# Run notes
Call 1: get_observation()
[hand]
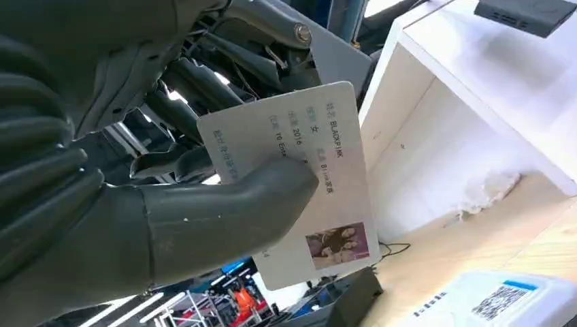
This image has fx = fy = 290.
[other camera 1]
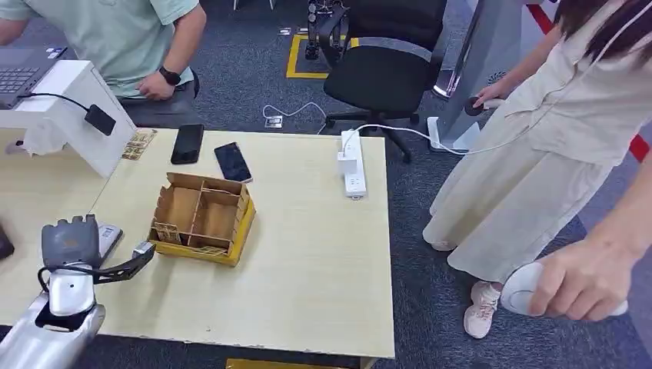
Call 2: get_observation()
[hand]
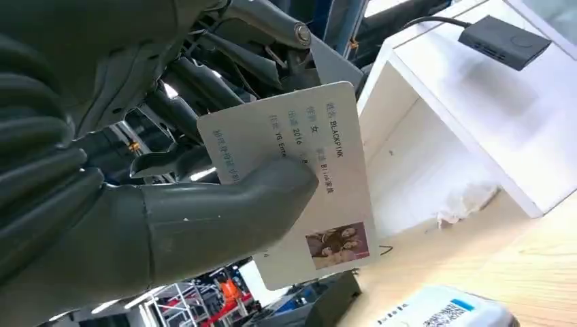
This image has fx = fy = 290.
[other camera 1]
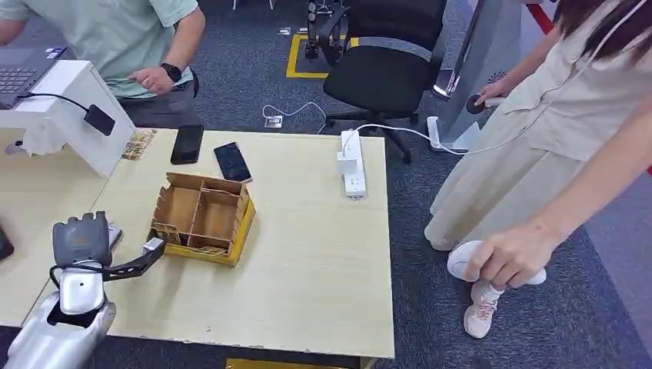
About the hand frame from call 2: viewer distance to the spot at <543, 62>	13.1 in
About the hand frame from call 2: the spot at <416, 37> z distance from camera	13.4 in
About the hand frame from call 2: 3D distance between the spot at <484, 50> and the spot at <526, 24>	5.1 in
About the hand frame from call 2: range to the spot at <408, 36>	13.4 in
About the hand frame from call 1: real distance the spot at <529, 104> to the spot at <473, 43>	3.3 in
